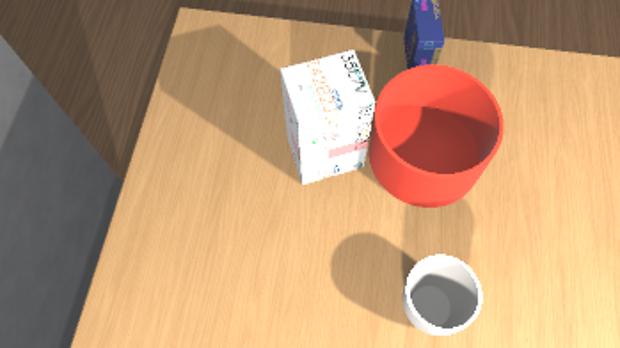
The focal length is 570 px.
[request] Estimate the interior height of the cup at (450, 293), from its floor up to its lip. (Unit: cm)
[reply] About 6.5 cm
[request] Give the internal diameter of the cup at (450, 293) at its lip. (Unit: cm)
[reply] About 5.7 cm
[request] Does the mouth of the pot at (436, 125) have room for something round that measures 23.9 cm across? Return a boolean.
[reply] False
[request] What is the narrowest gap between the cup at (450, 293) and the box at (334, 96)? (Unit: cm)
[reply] About 12.3 cm
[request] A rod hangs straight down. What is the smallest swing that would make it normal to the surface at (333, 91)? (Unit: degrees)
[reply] About 0 degrees
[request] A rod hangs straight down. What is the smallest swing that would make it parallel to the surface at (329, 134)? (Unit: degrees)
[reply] About 0 degrees
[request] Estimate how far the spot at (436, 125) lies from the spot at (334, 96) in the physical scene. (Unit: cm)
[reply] About 18.3 cm
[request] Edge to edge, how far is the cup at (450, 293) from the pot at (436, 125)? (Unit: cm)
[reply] About 6.6 cm
